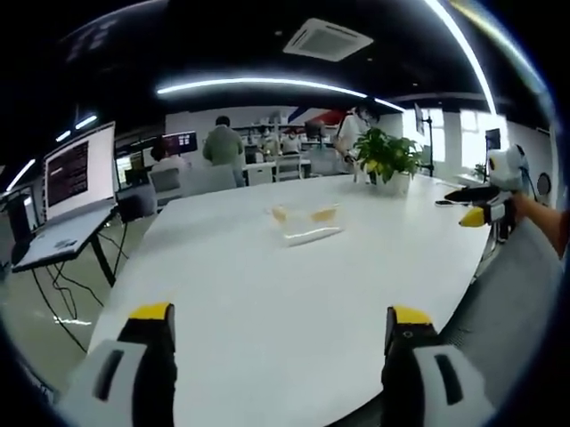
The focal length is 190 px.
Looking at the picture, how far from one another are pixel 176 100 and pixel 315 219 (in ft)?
19.319

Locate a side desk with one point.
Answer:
[64,243]

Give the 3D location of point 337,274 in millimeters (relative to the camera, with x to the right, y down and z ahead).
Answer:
(100, 96, 317)

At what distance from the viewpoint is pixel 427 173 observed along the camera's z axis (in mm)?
1957

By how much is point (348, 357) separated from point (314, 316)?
80 millimetres

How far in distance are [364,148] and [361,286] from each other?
29.48 inches

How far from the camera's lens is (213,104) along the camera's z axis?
4765mm

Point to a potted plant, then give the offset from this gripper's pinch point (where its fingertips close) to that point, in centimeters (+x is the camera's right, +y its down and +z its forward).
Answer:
(386, 162), offset (47.9, -31.7, 60.2)

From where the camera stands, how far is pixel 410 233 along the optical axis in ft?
1.399

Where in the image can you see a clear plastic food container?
(305, 223)

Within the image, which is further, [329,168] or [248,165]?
[248,165]

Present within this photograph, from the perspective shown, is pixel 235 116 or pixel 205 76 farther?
pixel 235 116

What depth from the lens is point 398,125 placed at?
502.4 cm

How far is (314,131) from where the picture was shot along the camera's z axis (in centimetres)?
437.0

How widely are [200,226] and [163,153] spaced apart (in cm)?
203.0

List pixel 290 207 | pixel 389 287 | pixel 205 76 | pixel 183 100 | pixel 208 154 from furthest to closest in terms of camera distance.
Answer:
1. pixel 183 100
2. pixel 205 76
3. pixel 208 154
4. pixel 290 207
5. pixel 389 287

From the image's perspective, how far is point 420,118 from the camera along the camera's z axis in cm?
153.2

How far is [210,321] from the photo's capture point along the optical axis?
0.229 metres

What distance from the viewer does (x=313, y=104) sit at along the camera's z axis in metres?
5.592

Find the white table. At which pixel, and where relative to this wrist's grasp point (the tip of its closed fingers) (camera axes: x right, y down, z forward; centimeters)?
(267, 303), offset (-1.7, 7.4, 13.9)

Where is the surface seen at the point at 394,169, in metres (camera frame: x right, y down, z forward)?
(0.525, -0.240, 0.734)
